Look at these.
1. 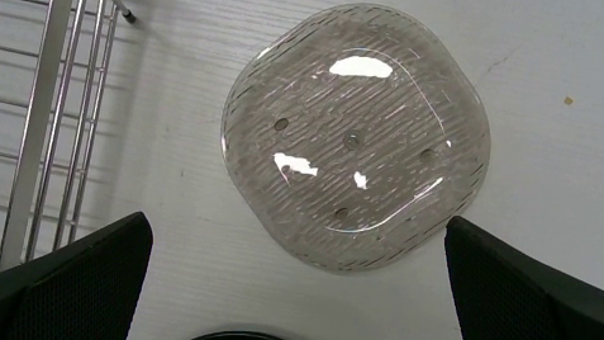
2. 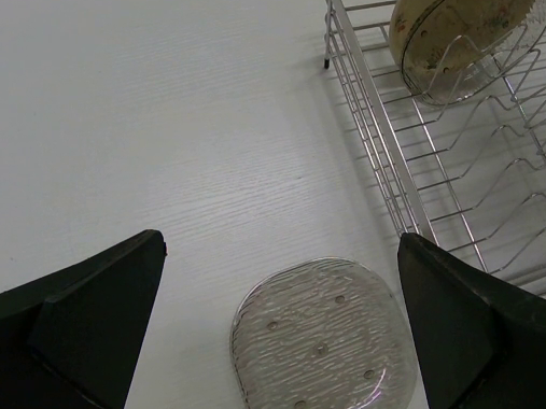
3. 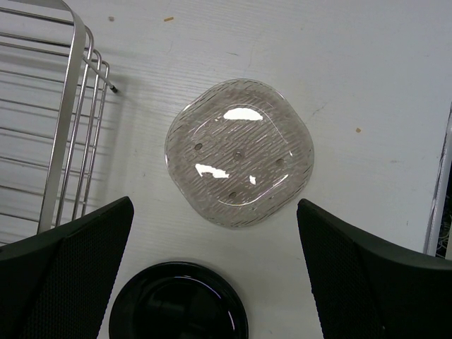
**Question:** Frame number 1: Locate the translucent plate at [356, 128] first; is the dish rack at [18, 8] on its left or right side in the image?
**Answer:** Left

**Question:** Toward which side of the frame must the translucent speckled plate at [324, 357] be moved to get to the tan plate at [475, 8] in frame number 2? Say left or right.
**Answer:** Right

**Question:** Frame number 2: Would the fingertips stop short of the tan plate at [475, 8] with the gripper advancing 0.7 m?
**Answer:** Nope

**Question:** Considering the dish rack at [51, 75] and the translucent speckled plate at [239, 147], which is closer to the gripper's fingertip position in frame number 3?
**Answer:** The translucent speckled plate

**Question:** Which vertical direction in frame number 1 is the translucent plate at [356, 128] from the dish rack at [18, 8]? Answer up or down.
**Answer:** Down

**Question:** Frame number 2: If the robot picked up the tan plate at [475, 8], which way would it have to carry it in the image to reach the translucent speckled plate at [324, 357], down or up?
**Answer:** Down

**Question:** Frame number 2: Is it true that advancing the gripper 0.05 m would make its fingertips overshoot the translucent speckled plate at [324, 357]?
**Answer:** Yep

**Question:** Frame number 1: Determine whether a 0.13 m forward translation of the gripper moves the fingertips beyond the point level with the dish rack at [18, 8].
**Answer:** Nope

